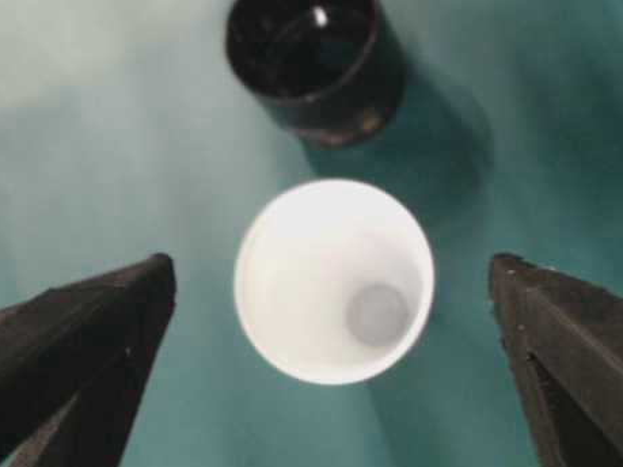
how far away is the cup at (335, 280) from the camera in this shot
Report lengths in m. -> The cup at (335, 280) sits about 0.384 metres away.
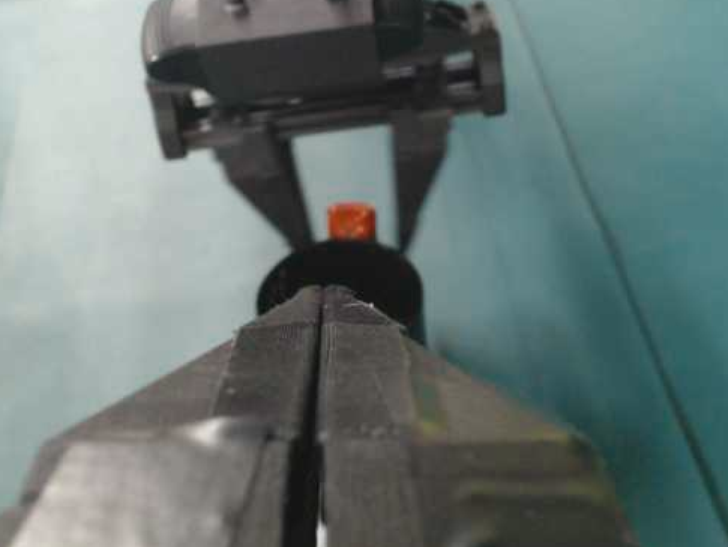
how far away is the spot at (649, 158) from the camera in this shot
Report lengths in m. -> The spot at (649, 158) sits about 0.539 metres away.
